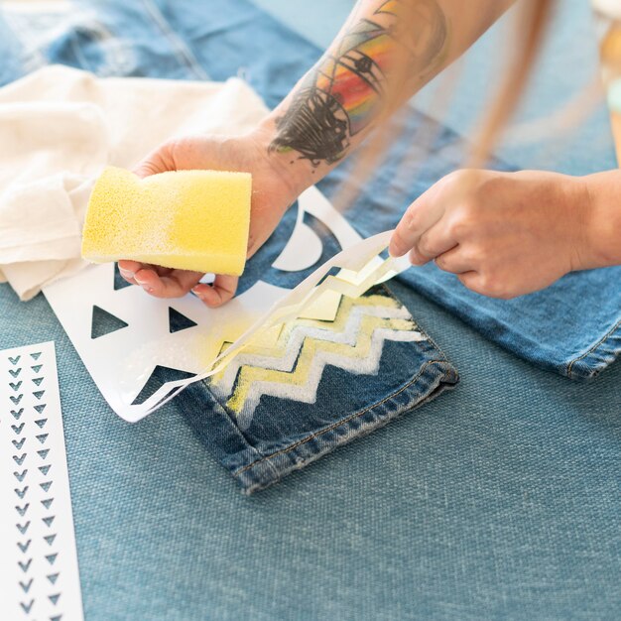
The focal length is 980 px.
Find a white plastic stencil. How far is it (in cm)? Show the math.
Position in the image: (198, 324)
Opposite edges: (79, 354), (386, 244)
Size in pixels = sqrt((386 - 79)**2 + (354 - 244)**2) = 326 px
Actual size ~ 23.0 cm
Distance = focal length * actual size / size in pixels = 980 * 23.0 / 326 = 69.1 cm
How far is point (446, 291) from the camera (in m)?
0.73
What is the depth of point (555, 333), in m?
0.71
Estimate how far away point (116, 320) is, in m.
0.70
